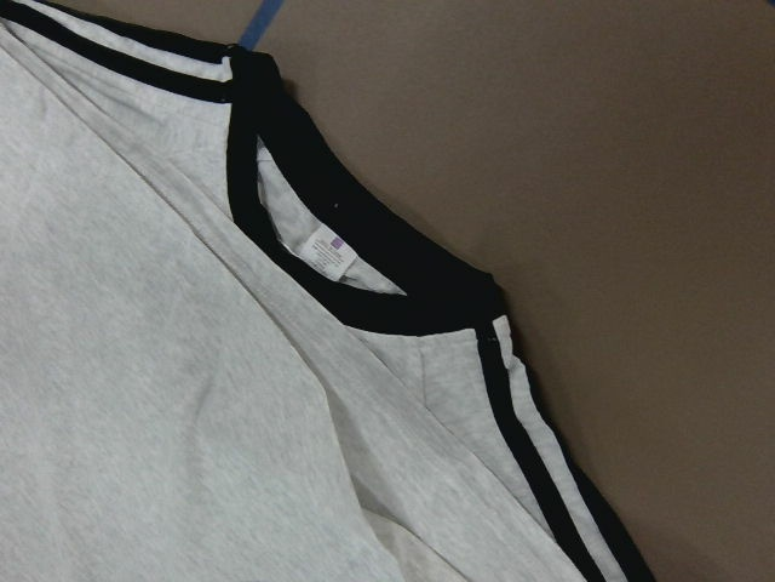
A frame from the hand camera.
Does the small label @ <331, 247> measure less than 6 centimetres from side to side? yes
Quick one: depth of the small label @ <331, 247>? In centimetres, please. 29.2
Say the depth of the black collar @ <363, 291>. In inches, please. 11.4
